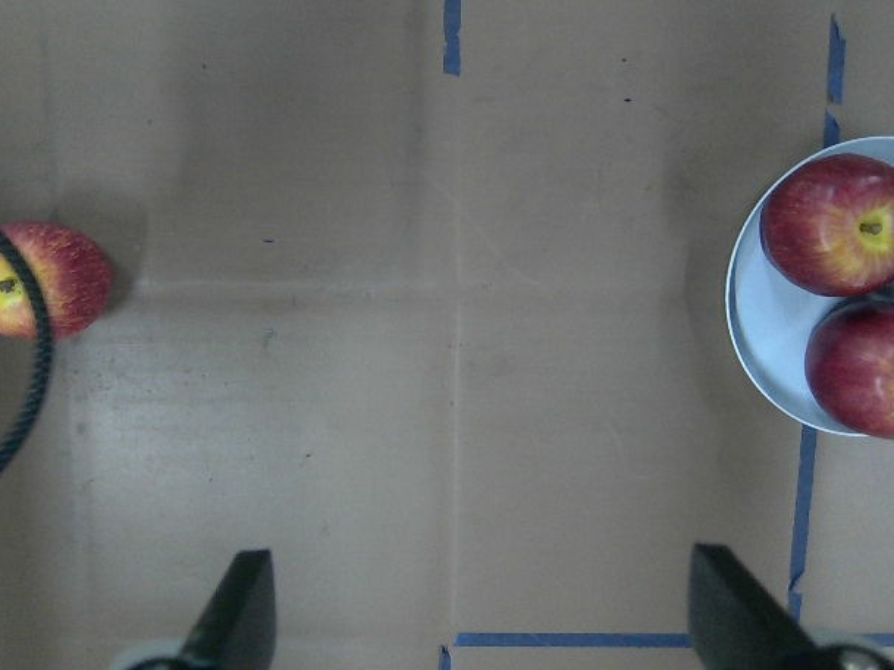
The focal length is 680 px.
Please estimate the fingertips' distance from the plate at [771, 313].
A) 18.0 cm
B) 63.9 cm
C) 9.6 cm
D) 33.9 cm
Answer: D)
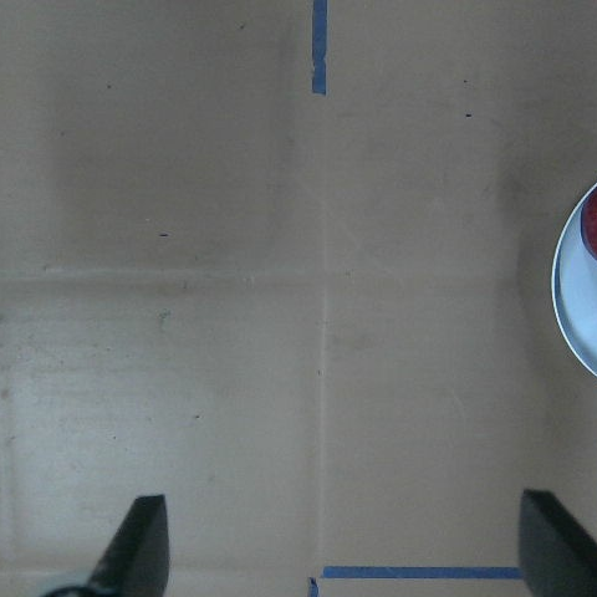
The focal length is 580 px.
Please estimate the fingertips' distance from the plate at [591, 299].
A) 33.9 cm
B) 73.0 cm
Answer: A)
